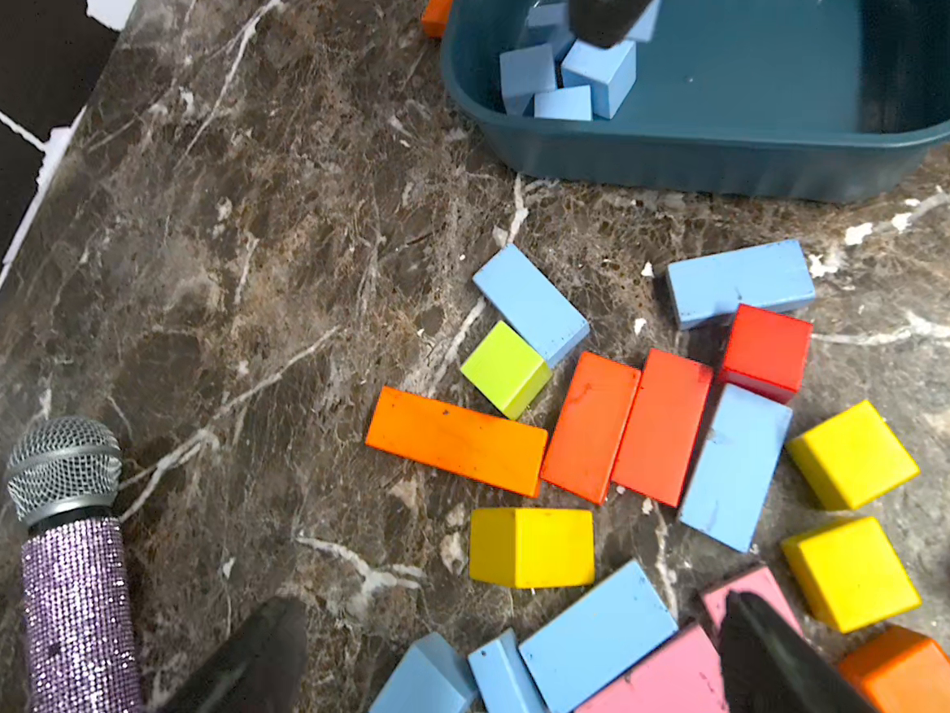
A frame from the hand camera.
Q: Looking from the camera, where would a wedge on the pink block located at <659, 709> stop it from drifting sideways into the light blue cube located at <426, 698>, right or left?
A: left
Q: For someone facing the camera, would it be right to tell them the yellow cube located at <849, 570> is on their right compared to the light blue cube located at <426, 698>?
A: no
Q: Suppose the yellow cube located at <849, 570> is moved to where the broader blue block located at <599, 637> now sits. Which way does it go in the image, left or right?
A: left
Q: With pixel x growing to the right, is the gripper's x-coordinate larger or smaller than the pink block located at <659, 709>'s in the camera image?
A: smaller
